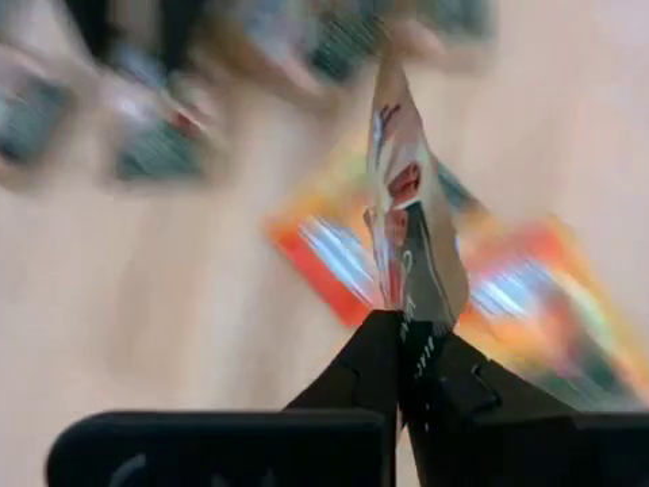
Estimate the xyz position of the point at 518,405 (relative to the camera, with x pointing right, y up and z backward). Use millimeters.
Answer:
(27, -22, -59)

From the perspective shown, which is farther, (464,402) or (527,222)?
(527,222)

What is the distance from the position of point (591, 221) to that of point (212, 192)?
161mm

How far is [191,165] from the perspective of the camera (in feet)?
0.650

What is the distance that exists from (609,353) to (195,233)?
0.572 ft

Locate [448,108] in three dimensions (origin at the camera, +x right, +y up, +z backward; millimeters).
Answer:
(55, 59, -190)

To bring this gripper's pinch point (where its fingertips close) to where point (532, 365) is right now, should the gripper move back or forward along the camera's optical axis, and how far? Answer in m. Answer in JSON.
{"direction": "forward", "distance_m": 0.054}

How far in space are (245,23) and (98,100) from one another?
79 millimetres

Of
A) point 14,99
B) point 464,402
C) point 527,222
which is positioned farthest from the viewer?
point 14,99

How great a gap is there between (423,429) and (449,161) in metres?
0.131

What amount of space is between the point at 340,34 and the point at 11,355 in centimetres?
19.8

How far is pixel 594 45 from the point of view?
0.187 meters

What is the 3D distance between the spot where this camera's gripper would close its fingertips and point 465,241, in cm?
8.1

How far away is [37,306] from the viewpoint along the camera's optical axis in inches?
7.77

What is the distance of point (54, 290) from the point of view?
0.649ft

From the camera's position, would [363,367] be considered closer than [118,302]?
Yes

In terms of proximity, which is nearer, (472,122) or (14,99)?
(472,122)

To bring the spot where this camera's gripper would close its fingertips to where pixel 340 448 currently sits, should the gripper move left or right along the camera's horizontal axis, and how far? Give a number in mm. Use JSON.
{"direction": "left", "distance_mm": 17}

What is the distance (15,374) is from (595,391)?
235 millimetres

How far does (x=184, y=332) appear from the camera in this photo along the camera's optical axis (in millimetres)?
186

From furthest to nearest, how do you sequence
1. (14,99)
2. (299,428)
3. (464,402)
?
(14,99)
(464,402)
(299,428)

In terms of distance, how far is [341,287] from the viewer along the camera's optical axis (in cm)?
17.7

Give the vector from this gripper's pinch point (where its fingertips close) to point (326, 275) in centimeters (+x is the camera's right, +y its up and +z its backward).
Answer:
(-1.7, 0.6, -7.1)

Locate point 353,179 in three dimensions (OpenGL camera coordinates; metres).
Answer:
(0.013, 0.027, -0.186)

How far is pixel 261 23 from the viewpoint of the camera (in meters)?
0.199

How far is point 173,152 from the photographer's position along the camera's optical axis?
0.654ft

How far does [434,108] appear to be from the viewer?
7.51 inches
